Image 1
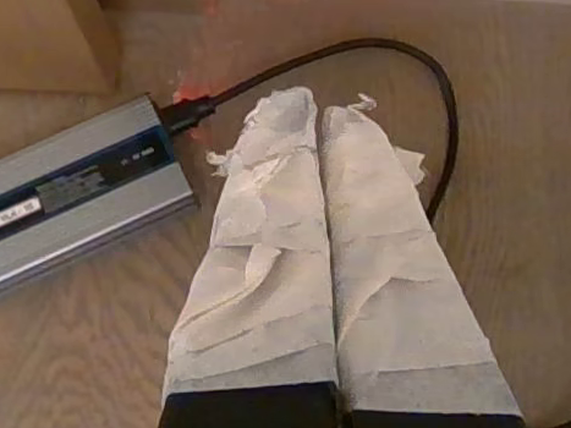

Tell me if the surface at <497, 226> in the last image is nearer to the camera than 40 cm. no
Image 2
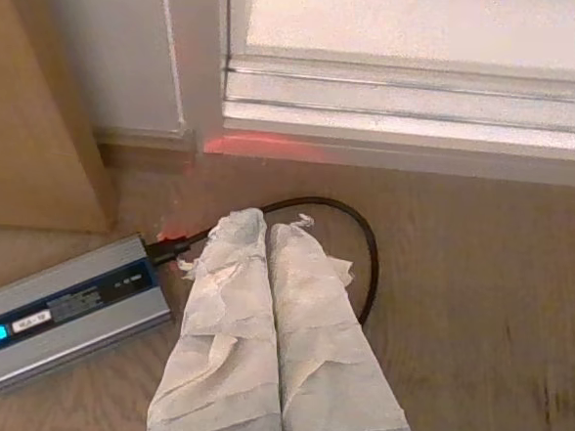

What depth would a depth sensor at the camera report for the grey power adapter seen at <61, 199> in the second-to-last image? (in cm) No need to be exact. That's 68 cm.
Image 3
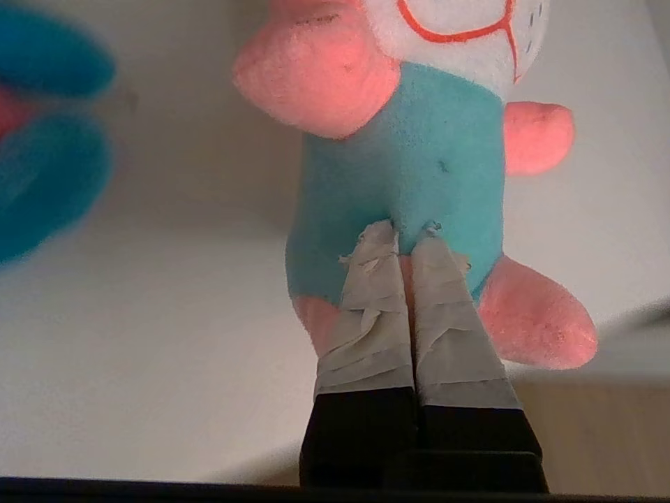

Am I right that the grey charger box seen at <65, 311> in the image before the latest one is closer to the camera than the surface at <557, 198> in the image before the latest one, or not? yes
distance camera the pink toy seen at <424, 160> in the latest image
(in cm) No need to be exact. Close to 15 cm.
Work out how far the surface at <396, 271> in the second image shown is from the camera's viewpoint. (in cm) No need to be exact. Its depth is about 79 cm.
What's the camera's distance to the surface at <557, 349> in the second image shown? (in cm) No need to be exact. The camera is 77 cm from the surface at <557, 349> in the second image shown.
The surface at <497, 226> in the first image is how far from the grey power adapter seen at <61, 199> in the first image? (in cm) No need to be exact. About 39 cm, straight-line.
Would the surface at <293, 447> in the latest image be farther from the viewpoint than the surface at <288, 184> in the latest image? no
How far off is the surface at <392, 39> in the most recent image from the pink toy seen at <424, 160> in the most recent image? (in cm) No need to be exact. Roughly 4 cm in a straight line.
